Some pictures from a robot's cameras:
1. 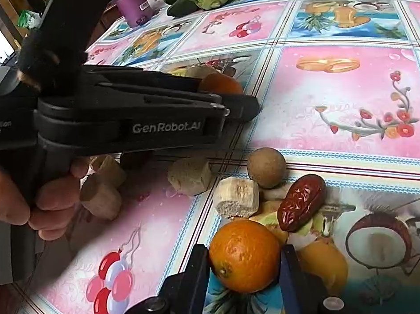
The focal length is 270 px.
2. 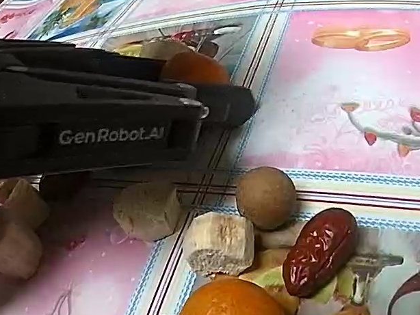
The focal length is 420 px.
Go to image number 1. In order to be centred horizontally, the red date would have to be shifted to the left.
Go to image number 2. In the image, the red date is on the right.
